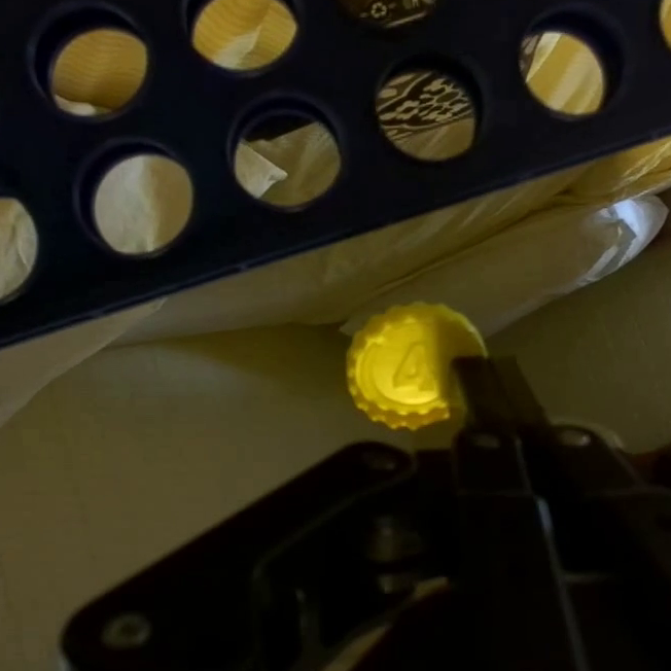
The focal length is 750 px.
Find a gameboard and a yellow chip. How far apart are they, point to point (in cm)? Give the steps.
Gameboard: pixel (193, 115), depth ≈ 17.0 cm
Yellow chip: pixel (404, 367), depth ≈ 17.2 cm
Difference across the image ≈ 7.5 cm
Depth difference = 17.2 - 17.0 = 0.2 cm
Straight-line distance = sqrt(difference across the image^2 + depth difference^2) = sqrt(7.5^2 + 0.2^2) = 7.5 cm
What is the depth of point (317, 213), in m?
0.17
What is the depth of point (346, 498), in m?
0.11
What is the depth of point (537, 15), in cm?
17.6
